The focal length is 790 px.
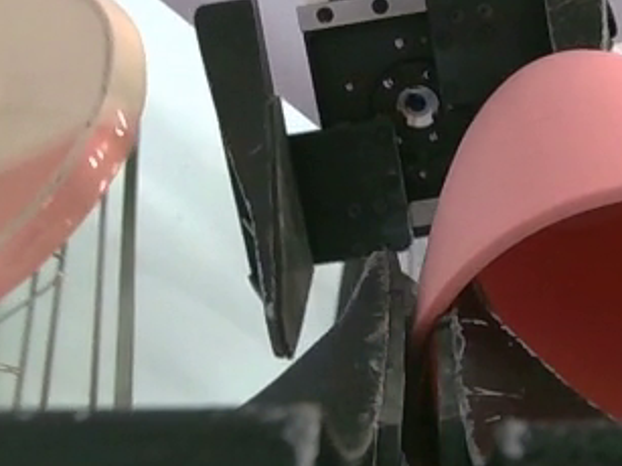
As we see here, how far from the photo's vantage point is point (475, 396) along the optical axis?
0.080 meters

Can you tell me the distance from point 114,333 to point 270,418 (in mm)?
524

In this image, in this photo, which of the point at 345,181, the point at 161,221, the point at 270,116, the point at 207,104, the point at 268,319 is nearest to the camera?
the point at 268,319

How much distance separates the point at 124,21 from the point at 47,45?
0.035 meters

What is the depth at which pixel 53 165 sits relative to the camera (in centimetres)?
33.0

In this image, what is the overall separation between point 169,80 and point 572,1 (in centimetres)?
55.0

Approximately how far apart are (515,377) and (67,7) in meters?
0.352

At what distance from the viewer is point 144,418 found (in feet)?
0.122

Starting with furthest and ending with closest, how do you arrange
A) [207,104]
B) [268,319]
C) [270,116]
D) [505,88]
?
[207,104] > [270,116] > [268,319] > [505,88]

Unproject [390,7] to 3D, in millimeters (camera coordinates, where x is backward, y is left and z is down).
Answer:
(-279, -28, -81)

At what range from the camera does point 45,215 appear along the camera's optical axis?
32.0cm

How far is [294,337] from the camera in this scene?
0.245 m

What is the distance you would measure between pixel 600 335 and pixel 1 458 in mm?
162

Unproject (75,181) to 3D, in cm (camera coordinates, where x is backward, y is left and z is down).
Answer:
(-32.5, 9.1, -2.1)

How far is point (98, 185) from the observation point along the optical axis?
331mm

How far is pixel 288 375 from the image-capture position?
9.0 centimetres

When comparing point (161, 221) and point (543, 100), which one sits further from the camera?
point (161, 221)

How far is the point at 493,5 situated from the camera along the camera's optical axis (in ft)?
0.881

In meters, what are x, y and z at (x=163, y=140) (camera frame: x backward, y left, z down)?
(-0.694, 0.123, -0.079)

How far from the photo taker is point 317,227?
300 millimetres

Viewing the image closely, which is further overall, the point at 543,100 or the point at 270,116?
the point at 270,116

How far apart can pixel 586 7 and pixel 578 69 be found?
0.096m

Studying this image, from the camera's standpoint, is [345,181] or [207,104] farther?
[207,104]
